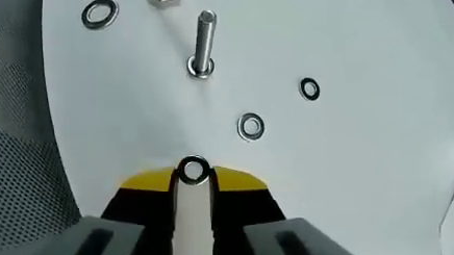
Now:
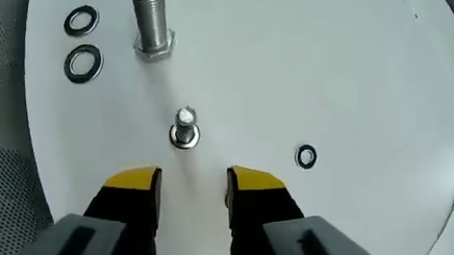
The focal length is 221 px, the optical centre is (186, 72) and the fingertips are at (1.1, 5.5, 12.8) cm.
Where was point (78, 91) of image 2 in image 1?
[95, 35]
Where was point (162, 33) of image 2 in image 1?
out of view
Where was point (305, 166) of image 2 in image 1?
[309, 97]
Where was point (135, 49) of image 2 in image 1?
out of view
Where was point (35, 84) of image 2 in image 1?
[54, 34]
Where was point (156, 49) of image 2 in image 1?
out of view
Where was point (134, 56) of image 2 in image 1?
[146, 4]
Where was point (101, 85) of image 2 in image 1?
[116, 29]
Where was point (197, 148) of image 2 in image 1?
[213, 78]
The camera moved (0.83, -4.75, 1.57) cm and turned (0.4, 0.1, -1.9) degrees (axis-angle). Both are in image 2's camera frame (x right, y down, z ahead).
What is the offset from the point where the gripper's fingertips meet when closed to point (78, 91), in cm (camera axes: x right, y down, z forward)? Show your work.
In image 1: (95, 35)
Lens distortion: too large to triangulate
Depth: about 15.8 cm
Right of the camera: about -8.5 cm
Down from the camera: about 1.5 cm
From the fingertips = (right, down, depth) - fingertips = (-8.5, 1.5, 15.8) - (1.1, 5.5, 12.8) = (-9.6, -4.0, 3.0) cm
Between the fingers? no
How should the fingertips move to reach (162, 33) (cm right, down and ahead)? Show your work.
In image 1: out of view, so can't triangulate
Depth: about 15.1 cm
Right of the camera = (x - centre x) * depth / focal length = (162 - 186) * 15.1 / 221 = -1.6 cm
Down from the camera = (y - centre y) * depth / focal length = (33 - 72) * 15.1 / 221 = -2.7 cm
From the fingertips = (right, down, depth) - fingertips = (-1.6, -2.7, 15.1) - (1.1, 5.5, 12.8) = (-2.7, -8.2, 2.3) cm
Between the fingers? no
